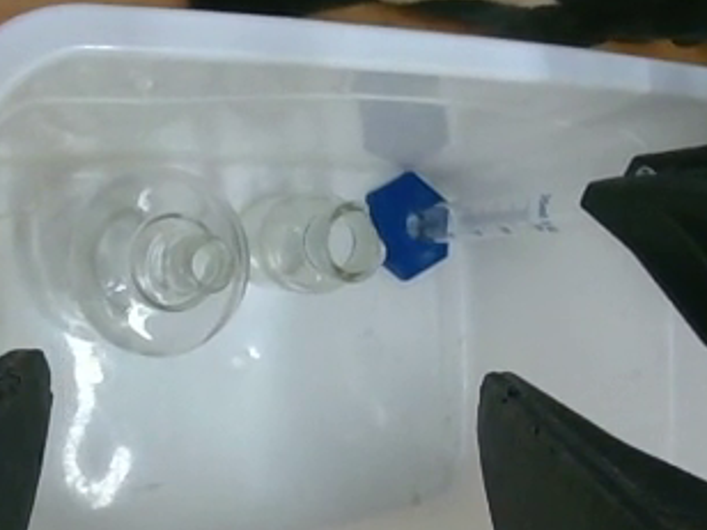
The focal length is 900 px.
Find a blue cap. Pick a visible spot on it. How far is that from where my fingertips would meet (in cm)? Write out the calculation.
Where the fingertips would meet: pixel (260, 383), depth ≈ 14.9 cm
Blue cap: pixel (405, 196), depth ≈ 48.3 cm
Ahead = object depth - fingertip depth = 48.3 - 14.9 = 33.4 cm
Right of the fingertips ≈ 7.6 cm
Down from the fingertips ≈ -5.9 cm
Straight-line distance = sqrt(ahead^2 + right^2 + down^2) = sqrt(33.4^2 + 7.6^2 + (-5.9)^2) = 34.8 cm
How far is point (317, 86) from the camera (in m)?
0.29
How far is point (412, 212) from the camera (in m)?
0.48
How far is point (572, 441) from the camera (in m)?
0.11
